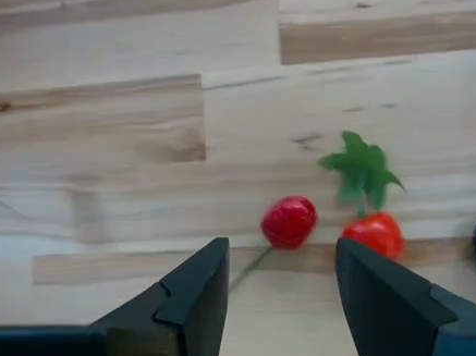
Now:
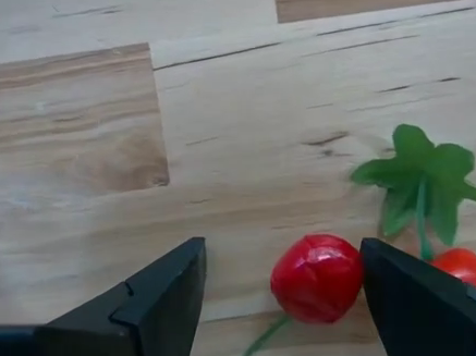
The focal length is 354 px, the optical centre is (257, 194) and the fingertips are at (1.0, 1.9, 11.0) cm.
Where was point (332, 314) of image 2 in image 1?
[296, 244]
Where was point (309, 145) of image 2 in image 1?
[295, 141]
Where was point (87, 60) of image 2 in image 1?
[163, 82]
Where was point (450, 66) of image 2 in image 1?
[390, 97]
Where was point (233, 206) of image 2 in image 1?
[245, 175]
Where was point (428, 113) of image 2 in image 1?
[374, 126]
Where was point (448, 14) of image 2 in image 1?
[392, 64]
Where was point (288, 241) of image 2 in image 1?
[275, 198]
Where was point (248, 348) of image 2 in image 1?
[245, 268]
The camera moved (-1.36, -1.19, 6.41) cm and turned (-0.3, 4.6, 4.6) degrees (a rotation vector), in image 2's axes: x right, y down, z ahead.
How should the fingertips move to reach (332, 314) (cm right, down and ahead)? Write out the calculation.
Match in image 1: (296, 244)
Lens distortion: small
Without the rotation = (296, 244) rotated by (0.3, -4.6, -4.6) degrees = (271, 240)
Parallax in y = 240 - 314 = -74 px
Pixels from centre = 240 - 194 = 46 px
Depth = (focal length * move down - pixels from centre * move ahead) / parallax = (354 * (-1.19) - 46 * 6.41) / (-74) = (-421.26 - 294.86) / (-74) = -716.12 / (-74) = 9.7 cm
Right of the camera = (x - centre x) * depth / focal length = (332 - 257) * 9.7 / 354 = 2.1 cm
Down from the camera = (y - centre y) * depth / focal length = (314 - 194) * 9.7 / 354 = 3.3 cm
From the fingertips = (right, down, depth) - fingertips = (2.1, 3.3, 9.7) - (1.0, 1.9, 11.0) = (1.1, 1.4, -1.3) cm
Would closing now pinch that exact spot? yes
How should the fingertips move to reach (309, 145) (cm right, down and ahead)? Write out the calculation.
Match in image 1: (295, 141)
Lens distortion: small
Without the rotation = (295, 141) rotated by (0.3, -4.6, -4.6) degrees = (262, 138)
Parallax in x = 262 - 309 = -47 px
Pixels from centre = 262 - 257 = 5 px
Depth = (focal length * move right - pixels from centre * move ahead) / parallax = (354 * (-1.36) - 5 * 6.41) / (-47) = (-481.44 - 32.05) / (-47) = -513.49 / (-47) = 10.9 cm
Right of the camera = (x - centre x) * depth / focal length = (309 - 257) * 10.9 / 354 = 1.6 cm
Down from the camera = (y - centre y) * depth / focal length = (145 - 194) * 10.9 / 354 = -1.5 cm
From the fingertips = (right, down, depth) - fingertips = (1.6, -1.5, 10.9) - (1.0, 1.9, 11.0) = (0.6, -3.4, -0.1) cm
Would closing now pinch that exact spot? no
